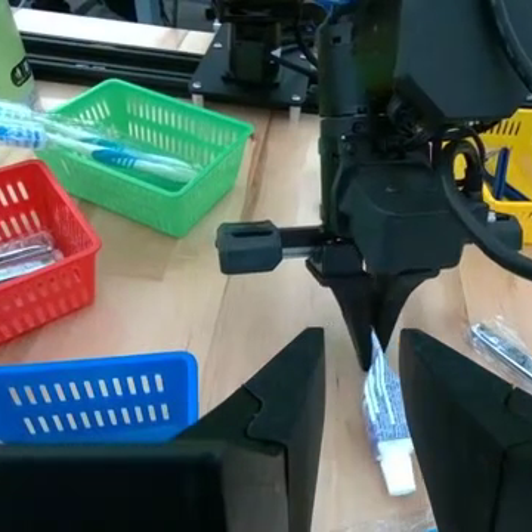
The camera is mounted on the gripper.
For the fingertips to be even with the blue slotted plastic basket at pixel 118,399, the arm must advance 12 cm.
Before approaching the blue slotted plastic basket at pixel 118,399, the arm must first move 12 cm left and 10 cm down.
